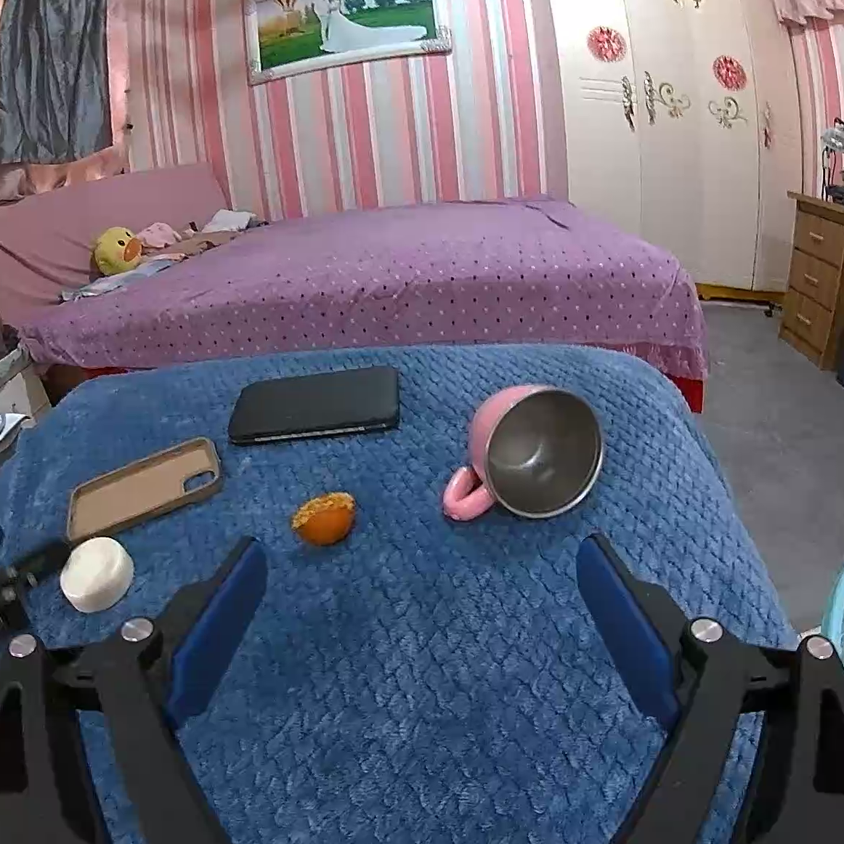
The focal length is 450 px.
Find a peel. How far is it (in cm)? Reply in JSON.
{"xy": [324, 517], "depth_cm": 26.2}
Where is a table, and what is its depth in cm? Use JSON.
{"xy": [455, 701], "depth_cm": 17.2}
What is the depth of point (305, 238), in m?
1.552
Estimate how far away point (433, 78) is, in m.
2.165
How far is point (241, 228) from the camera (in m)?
2.431
